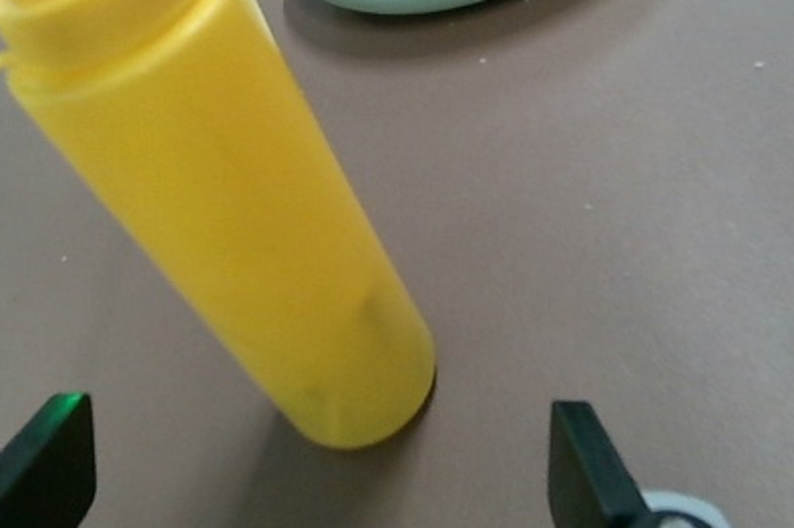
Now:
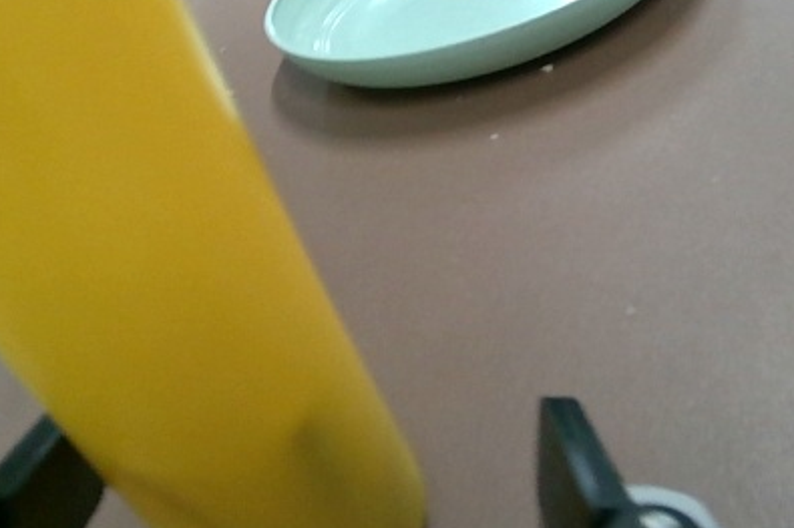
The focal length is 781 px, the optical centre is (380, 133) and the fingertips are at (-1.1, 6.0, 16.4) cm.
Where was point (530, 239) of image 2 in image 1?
[513, 150]
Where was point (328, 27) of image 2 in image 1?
out of view
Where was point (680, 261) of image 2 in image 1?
[627, 168]
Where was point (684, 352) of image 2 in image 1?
[625, 237]
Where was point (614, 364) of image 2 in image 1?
[574, 246]
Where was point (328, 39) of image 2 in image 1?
out of view
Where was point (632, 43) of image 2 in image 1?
out of view
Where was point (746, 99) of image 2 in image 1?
[687, 31]
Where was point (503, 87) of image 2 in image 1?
[489, 13]
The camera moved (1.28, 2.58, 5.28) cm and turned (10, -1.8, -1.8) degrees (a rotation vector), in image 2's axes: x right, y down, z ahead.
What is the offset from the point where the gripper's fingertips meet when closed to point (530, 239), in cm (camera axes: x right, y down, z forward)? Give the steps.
Same point in image 1: (513, 150)
Lens distortion: small
Corrected for the turn = (513, 150) rotated by (-10, 1.8, 1.8) degrees = (539, 294)
Shift in y = 294 - 239 = 55 px
Pixels from centre = 294 - 133 = 161 px
Depth = (focal length · move down - pixels from centre · move ahead) / shift = (781 · 2.58 - 161 · 5.28) / 55 = (2014.98 - 850.08) / 55 = 1164.9 / 55 = 21.2 cm
Right of the camera = (x - centre x) · depth / focal length = (530 - 380) · 21.2 / 781 = 4.1 cm
Down from the camera = (y - centre y) · depth / focal length = (239 - 133) · 21.2 / 781 = 2.9 cm
From the fingertips = (right, down, depth) - fingertips = (4.1, 2.9, 21.2) - (-1.1, 6.0, 16.4) = (5.2, -3.1, 4.8) cm
Between the fingers? no
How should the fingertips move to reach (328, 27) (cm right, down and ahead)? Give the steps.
Same point in image 1: out of view, so can't triangulate
Estimated depth ≈ 36.9 cm
Right of the camera = (x - centre x) · depth / focal length = (328 - 380) · 36.9 / 781 = -2.5 cm
Down from the camera = (y - centre y) · depth / focal length = (27 - 133) · 36.9 / 781 = -5.0 cm
From the fingertips = (right, down, depth) - fingertips = (-2.5, -5.0, 36.9) - (-1.1, 6.0, 16.4) = (-1.4, -11.0, 20.5) cm
Between the fingers? no
